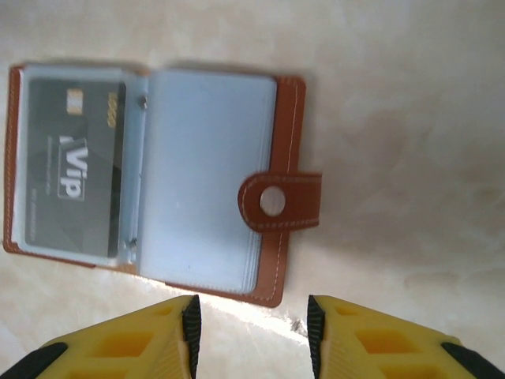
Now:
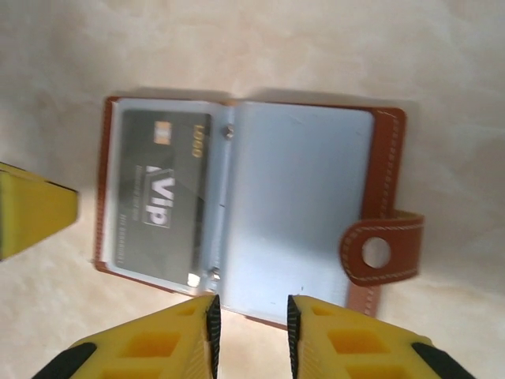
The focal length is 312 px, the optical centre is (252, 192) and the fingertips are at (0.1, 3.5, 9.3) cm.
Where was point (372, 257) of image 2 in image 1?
[269, 205]
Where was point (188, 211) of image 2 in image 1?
[104, 182]
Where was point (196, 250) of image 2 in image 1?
[113, 222]
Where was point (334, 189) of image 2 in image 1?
[242, 153]
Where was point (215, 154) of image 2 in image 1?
[131, 124]
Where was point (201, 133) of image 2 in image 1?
[115, 102]
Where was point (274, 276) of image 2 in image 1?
[189, 240]
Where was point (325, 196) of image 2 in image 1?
[234, 159]
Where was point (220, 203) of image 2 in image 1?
[138, 173]
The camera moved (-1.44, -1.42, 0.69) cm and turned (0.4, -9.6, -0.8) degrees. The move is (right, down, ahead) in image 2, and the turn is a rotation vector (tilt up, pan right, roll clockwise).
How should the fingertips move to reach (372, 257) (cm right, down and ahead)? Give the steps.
In image 1: (269, 205)
Lens distortion: small
Corrected for the turn = (269, 205) rotated by (-0.4, 9.6, 0.8) degrees = (322, 208)
Parallax in x = 322 - 372 = -50 px
Pixels from centre = 322 - 252 = 70 px
Depth = (focal length · move right - pixels from centre · move ahead) / parallax = (312 · (-1.44) - 70 · 0.69) / (-50) = (-449.28 - 48.3) / (-50) = -497.58 / (-50) = 10.0 cm
Right of the camera = (x - centre x) · depth / focal length = (372 - 252) · 10.0 / 312 = 3.8 cm
Down from the camera = (y - centre y) · depth / focal length = (257 - 192) · 10.0 / 312 = 2.1 cm
From the fingertips = (right, down, depth) - fingertips = (3.8, 2.1, 10.0) - (0.1, 3.5, 9.3) = (3.7, -1.4, 0.7) cm
Between the fingers? maybe
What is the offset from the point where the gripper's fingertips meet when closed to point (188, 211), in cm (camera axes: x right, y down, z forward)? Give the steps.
In image 1: (104, 182)
Lens distortion: small
Corrected for the turn = (104, 182) rotated by (-0.4, 9.6, 0.8) degrees = (164, 183)
Parallax in y = 183 - 211 = -28 px
Pixels from centre = 183 - 192 = -9 px
Depth = (focal length · move down - pixels from centre · move ahead) / parallax = (312 · (-1.42) - (-9) · 0.69) / (-28) = (-443.04 - (-6.21)) / (-28) = -436.83 / (-28) = 15.6 cm
Right of the camera = (x - centre x) · depth / focal length = (188 - 252) · 15.6 / 312 = -3.2 cm
Down from the camera = (y - centre y) · depth / focal length = (211 - 192) · 15.6 / 312 = 0.9 cm
From the fingertips = (right, down, depth) - fingertips = (-3.2, 0.9, 15.6) - (0.1, 3.5, 9.3) = (-3.3, -2.6, 6.3) cm
Between the fingers? no
